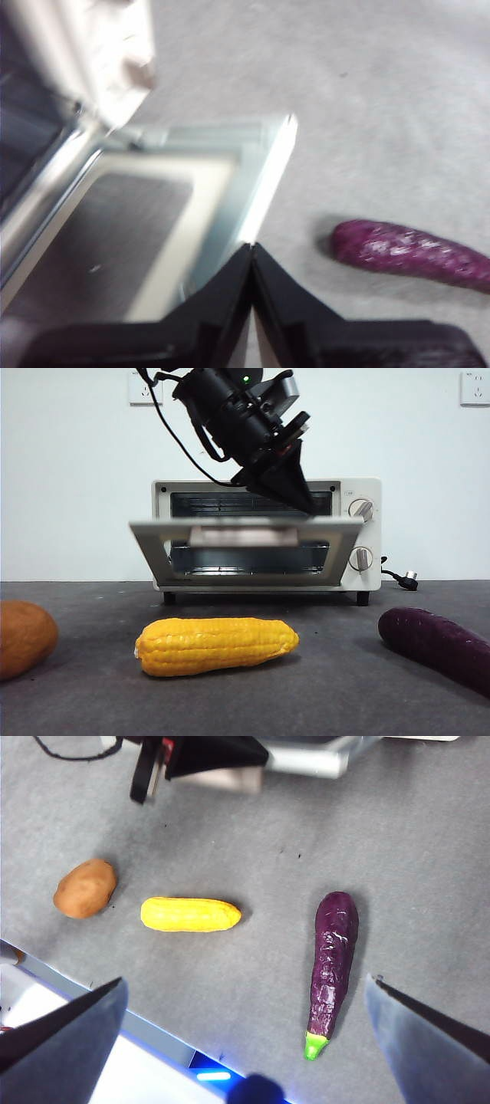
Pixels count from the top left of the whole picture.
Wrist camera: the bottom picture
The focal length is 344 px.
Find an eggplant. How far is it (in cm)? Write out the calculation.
Position in the image: (333, 967)
Edges: (326, 1045), (339, 891)
Span in pixels = sqrt((339 - 326)^2 + (1045 - 891)^2) = 155 px
Real span ≈ 15.2 cm
Distance = focal length * real span / span in pixels = 344 * 15.2 / 155 = 33.7 cm
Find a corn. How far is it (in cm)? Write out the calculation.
Position in the image: (190, 915)
Edges: (190, 931), (192, 897)
Span in pixels = sqrt((192 - 190)^2 + (931 - 897)^2) = 34 px
Real span ≈ 4.0 cm
Distance = focal length * real span / span in pixels = 344 * 4.0 / 34 = 40.5 cm
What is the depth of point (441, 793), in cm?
37.3
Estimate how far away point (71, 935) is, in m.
0.52
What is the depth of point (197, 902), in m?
0.41
